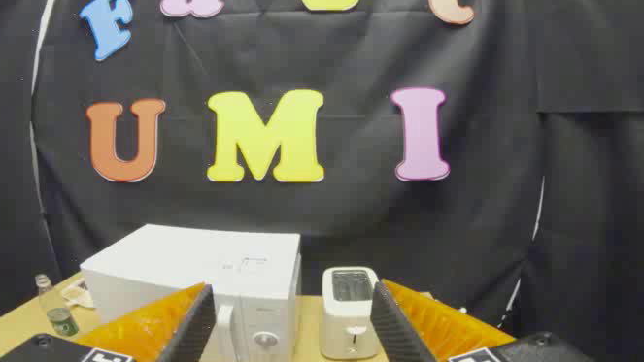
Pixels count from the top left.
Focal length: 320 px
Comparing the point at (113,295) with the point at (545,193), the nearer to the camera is the point at (113,295).
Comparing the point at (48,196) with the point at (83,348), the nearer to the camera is the point at (83,348).
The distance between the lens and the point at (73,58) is 32.8 inches.
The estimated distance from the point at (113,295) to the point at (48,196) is 33.2 inches.
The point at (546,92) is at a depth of 32.0 inches.
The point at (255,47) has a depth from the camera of 35.2 inches.
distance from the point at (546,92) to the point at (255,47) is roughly 38.8 inches
